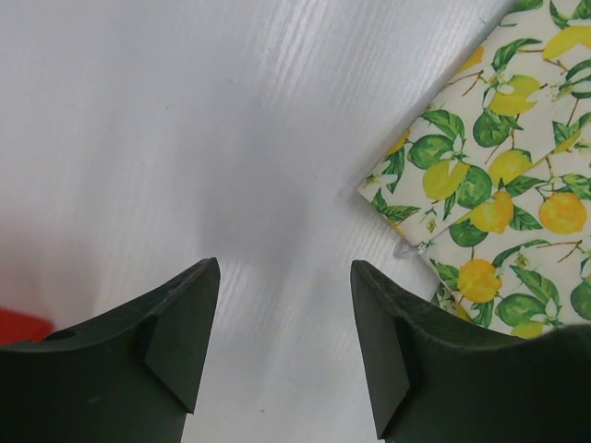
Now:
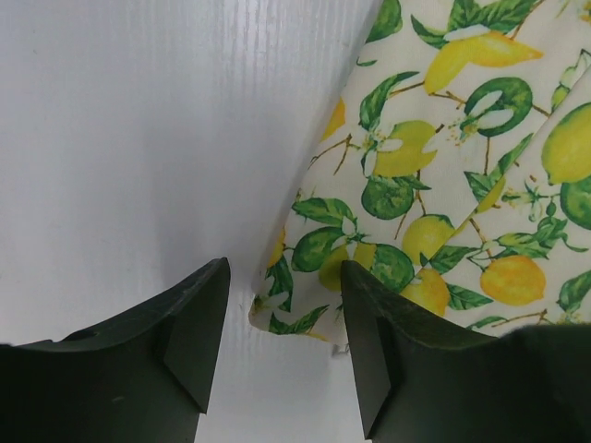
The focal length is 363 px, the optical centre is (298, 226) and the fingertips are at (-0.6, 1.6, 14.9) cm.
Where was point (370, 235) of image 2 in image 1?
[469, 157]
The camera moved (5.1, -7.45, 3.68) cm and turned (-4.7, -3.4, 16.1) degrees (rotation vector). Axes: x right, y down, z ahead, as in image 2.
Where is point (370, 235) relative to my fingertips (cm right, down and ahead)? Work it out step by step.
In image 1: (469, 157)
Lens distortion: small
With the camera's turn undone = (469, 157) rotated by (4.7, 3.4, -16.1) degrees = (469, 73)
Parallax in y = 73 - 235 = -162 px
Pixels from centre = 73 - 226 = -153 px
Depth = (focal length * move down - pixels from centre * move ahead) / parallax = (363 * (-7.45) - (-153) * 3.68) / (-162) = (-2704.35 - (-563.04)) / (-162) = -2141.31 / (-162) = 13.2 cm
Right of the camera = (x - centre x) * depth / focal length = (370 - 298) * 13.2 / 363 = 2.6 cm
Down from the camera = (y - centre y) * depth / focal length = (235 - 226) * 13.2 / 363 = 0.3 cm
Offset = (right, down, depth) - fingertips = (2.6, 0.3, 13.2) - (-0.6, 1.6, 14.9) = (3.2, -1.3, -1.7) cm
If I closed now, would that point be between the fingertips? no
